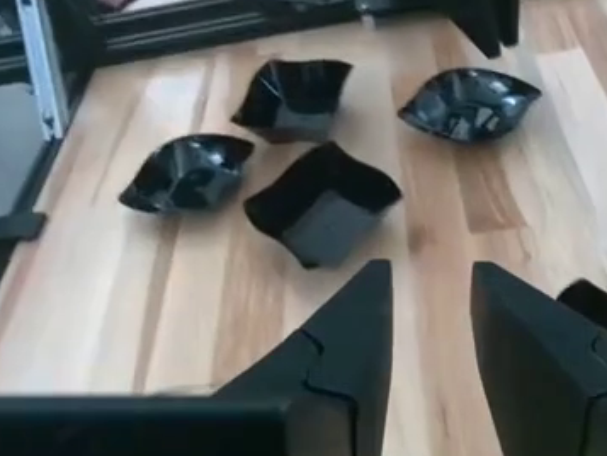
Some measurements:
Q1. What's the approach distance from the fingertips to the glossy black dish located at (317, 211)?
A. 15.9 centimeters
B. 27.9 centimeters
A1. B

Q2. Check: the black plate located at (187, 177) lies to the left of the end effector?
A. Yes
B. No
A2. A

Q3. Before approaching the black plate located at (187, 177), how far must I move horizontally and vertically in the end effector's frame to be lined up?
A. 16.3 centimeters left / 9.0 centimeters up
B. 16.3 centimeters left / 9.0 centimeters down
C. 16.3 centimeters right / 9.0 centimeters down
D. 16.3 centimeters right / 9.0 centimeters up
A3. B

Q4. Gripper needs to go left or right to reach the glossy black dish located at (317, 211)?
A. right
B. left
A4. B

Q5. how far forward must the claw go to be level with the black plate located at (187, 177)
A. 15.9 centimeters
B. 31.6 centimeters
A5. B

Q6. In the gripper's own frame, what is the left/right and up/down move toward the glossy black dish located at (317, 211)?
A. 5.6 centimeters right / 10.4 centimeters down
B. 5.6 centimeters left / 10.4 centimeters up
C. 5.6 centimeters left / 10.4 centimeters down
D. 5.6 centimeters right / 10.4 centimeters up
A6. C

